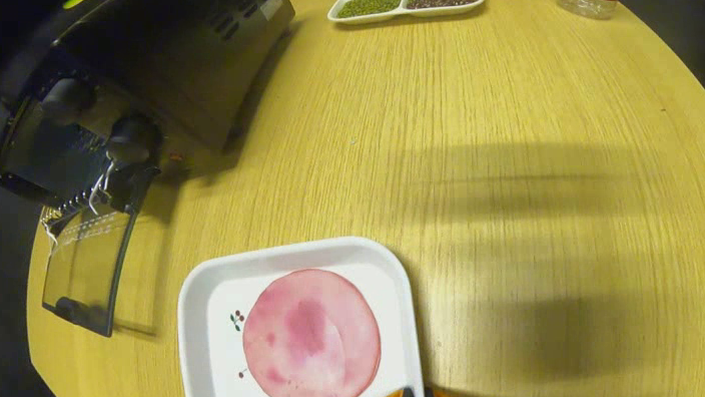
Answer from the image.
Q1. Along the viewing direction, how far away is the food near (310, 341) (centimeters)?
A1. It's 14 cm away.

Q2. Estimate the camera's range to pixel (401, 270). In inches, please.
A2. Approximately 5 in.

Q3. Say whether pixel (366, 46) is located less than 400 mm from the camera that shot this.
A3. Yes

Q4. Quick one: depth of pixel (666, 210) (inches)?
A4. Close to 4 in.

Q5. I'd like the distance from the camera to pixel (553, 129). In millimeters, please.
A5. Maybe 161 mm.

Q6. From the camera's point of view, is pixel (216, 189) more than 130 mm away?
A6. Yes

